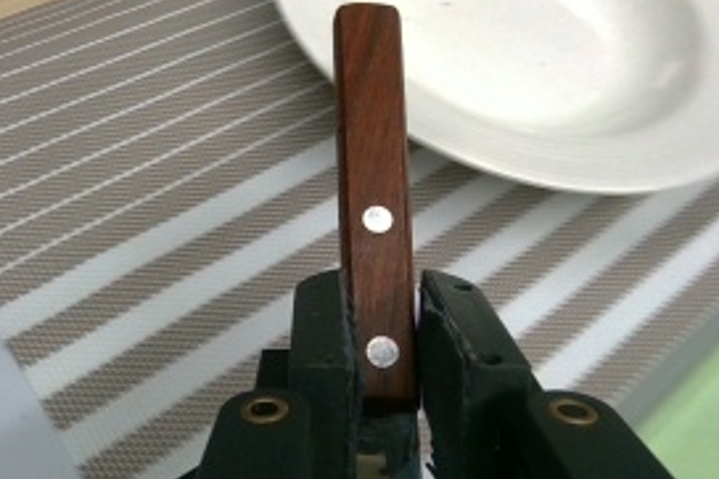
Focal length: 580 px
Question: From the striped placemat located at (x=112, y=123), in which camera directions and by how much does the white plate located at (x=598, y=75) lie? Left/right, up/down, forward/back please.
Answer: right 19.6 centimeters, up 3.0 centimeters, forward 3.4 centimeters

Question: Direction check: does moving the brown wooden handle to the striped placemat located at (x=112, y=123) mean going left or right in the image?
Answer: left

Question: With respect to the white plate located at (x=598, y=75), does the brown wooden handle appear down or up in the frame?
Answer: down

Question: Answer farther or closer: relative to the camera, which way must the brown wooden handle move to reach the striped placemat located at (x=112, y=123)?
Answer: farther

